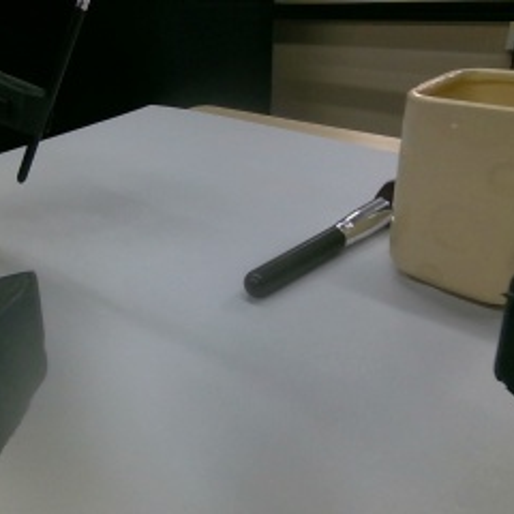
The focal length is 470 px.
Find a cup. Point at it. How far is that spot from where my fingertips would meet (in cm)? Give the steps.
Where the fingertips would meet: at (263, 283), depth ≈ 11.2 cm
Cup: at (502, 133), depth ≈ 20.8 cm
Forward = object depth − fingertip depth = 20.8 − 11.2 = 9.6 cm
Right of the fingertips ≈ 11.5 cm
Down from the fingertips ≈ -6.2 cm
Total distance = √(forward² + right² + down²) = √(9.6² + 11.5² + (-6.2)²) = 16.2 cm
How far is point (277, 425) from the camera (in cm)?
20.3
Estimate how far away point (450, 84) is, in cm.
26.7
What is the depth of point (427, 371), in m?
0.22
